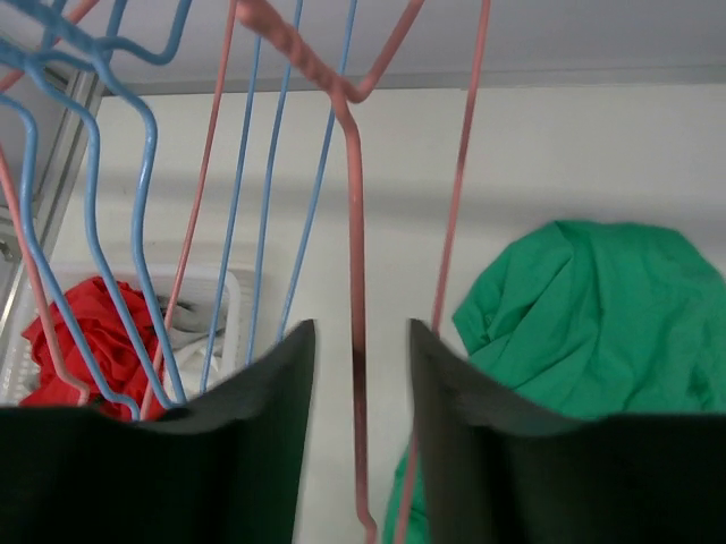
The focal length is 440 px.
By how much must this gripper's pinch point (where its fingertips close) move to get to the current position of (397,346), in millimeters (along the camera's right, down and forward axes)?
(41, 63, 375)

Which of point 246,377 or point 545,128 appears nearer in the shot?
point 246,377

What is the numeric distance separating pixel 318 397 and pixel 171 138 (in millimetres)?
482

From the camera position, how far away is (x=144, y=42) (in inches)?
25.12

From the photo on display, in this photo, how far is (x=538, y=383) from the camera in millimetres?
446

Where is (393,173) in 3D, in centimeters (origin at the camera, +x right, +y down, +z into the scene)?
(3.7, -13.5, 57.4)

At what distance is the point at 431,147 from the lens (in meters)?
0.565

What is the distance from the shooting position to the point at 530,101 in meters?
0.536

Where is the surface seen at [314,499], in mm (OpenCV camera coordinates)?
(-58, 261, 517)

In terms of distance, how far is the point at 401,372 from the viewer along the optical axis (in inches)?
20.36

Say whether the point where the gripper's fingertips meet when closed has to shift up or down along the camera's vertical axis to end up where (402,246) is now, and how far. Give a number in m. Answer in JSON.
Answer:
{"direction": "up", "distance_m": 0.056}

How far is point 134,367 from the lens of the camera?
0.509m

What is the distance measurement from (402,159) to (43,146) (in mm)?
676

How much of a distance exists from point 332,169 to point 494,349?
31.8 cm

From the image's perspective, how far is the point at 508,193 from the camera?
520 millimetres

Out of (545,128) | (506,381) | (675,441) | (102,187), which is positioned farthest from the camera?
(102,187)

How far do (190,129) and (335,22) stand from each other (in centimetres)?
30.4

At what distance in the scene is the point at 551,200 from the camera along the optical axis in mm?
503

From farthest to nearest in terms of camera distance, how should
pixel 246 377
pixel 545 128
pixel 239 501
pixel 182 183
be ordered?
pixel 182 183 → pixel 545 128 → pixel 246 377 → pixel 239 501

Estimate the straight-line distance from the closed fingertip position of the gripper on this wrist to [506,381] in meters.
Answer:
0.355

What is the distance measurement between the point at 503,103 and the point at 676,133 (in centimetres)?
19.1

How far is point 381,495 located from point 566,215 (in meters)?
0.377

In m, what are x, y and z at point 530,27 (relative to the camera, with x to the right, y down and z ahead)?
(0.185, -0.280, 0.490)

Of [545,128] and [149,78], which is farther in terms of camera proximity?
[149,78]

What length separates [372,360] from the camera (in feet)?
1.740

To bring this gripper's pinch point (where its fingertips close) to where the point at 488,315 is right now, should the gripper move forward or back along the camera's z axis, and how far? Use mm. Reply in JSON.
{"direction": "forward", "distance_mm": 339}
